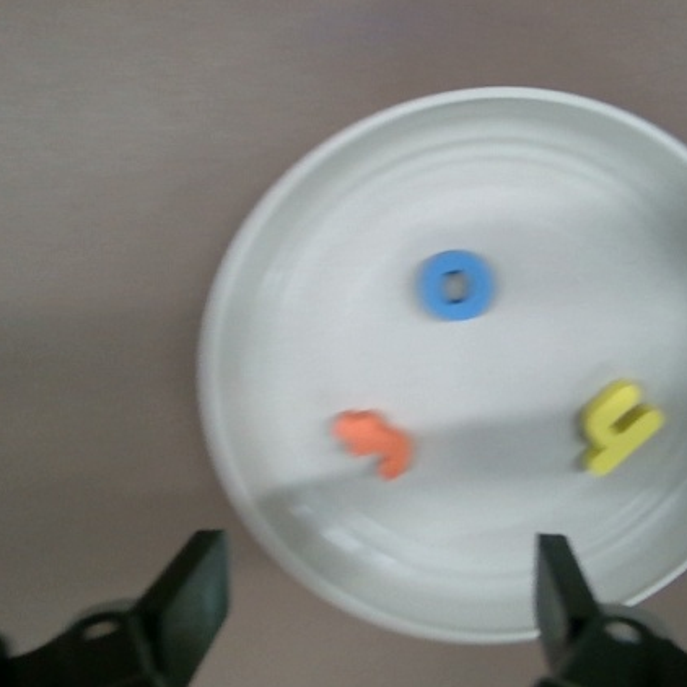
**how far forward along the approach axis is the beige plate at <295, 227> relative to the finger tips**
6.0 centimeters.

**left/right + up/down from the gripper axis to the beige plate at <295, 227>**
Left 3.3 centimeters, up 8.8 centimeters.

